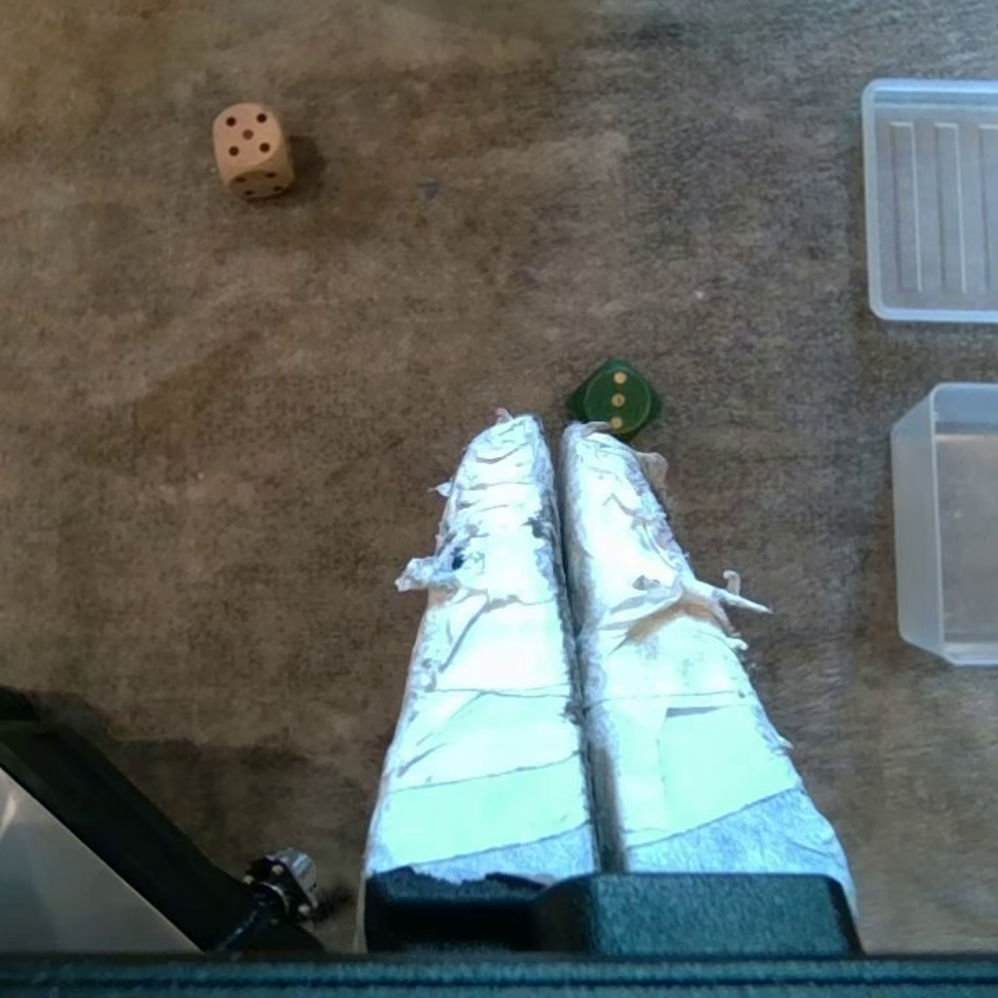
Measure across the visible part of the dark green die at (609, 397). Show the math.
Actual size: about 5.1 cm
Endpoints: (588, 376), (640, 429)
Apparent size = sqrt((640 - 588)^2 + (429 - 376)^2) = 74 px
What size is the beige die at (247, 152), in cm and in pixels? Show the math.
Actual size: about 5.4 cm
Endpoints: (215, 159), (289, 144)
Apparent size = sqrt((289 - 215)^2 + (159 - 144)^2) = 76 px
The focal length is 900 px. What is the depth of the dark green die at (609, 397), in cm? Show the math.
Depth = focal length * actual size / apparent size = 900 * 5.1 / 74 = 62.0 cm
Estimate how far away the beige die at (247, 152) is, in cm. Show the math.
Depth = focal length * actual size / apparent size = 900 * 5.4 / 76 = 63.9 cm
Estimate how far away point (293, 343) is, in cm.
66.5
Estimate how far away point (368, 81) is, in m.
0.69
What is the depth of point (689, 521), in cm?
64.7
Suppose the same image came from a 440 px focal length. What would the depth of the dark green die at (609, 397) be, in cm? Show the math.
Depth = focal length * actual size / apparent size = 440 * 5.1 / 74 = 30.3 cm
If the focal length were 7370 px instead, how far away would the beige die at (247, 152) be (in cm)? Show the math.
Depth = focal length * actual size / apparent size = 7370 * 5.4 / 76 = 523.7 cm
